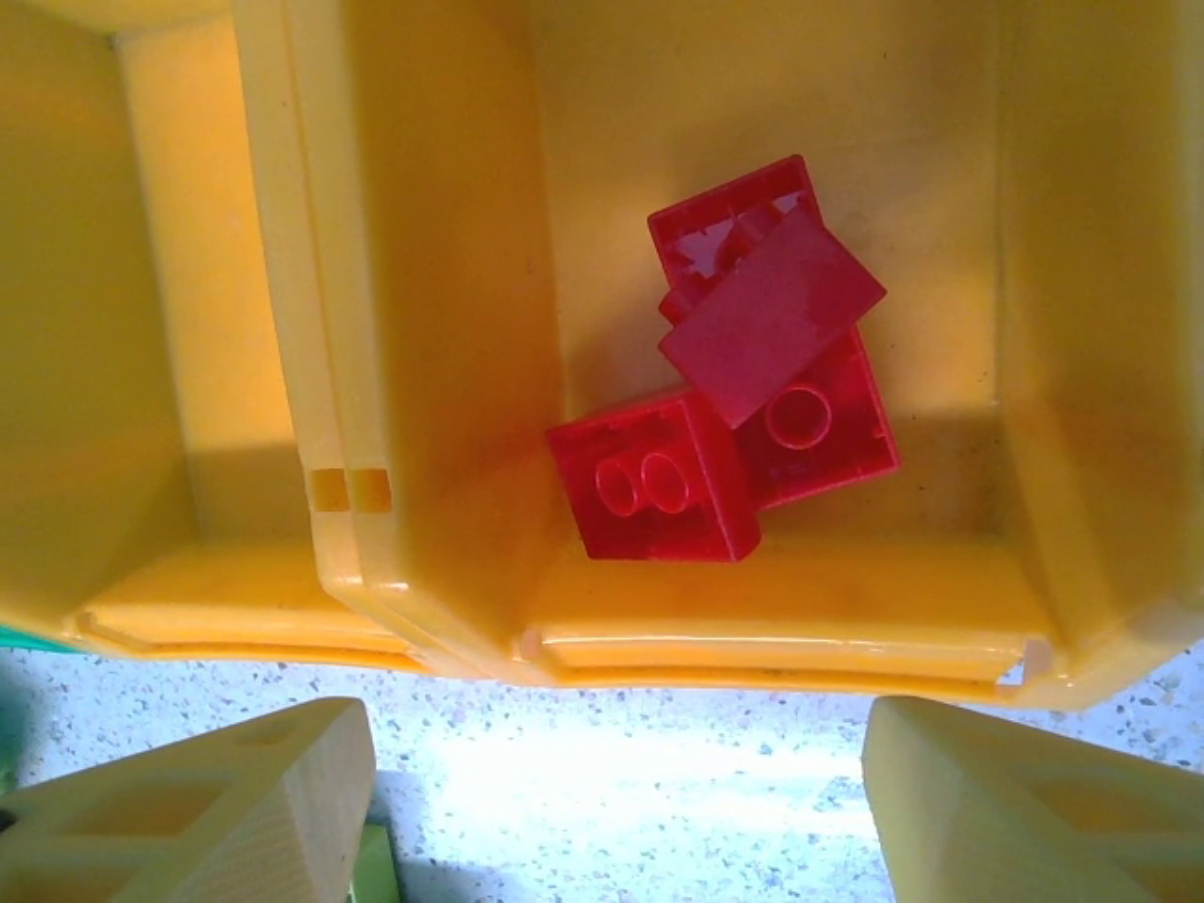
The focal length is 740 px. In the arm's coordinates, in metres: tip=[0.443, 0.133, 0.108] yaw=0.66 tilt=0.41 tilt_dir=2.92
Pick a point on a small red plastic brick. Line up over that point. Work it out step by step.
Small red plastic brick: pixel (649, 469)
Going straight down, the gripper lands at: (688, 595)
Error right in the picture ~ -0.008 m
Error up in the picture ~ 0.025 m
Picture right, in the arm's axes = (cos(yaw), sin(yaw)) = (cos(0.66), sin(0.66)) = (0.790, 0.613)
Picture up, in the arm's axes = (-sin(yaw), cos(yaw)) = (-0.613, 0.790)
Move = error right * picture right + error up * picture up = -0.008 * (0.790, 0.613) + 0.025 * (-0.613, 0.790) = (-0.022, 0.015) m
Target = tip + move = (0.443, 0.133) + (-0.022, 0.015) = (0.421, 0.148) m
Distance to move = sqrt((-0.022)**2 + 0.015**2) = 0.027 m
Lined up before the move (within 0.02 m)? 0.027 >= 0.02, so no
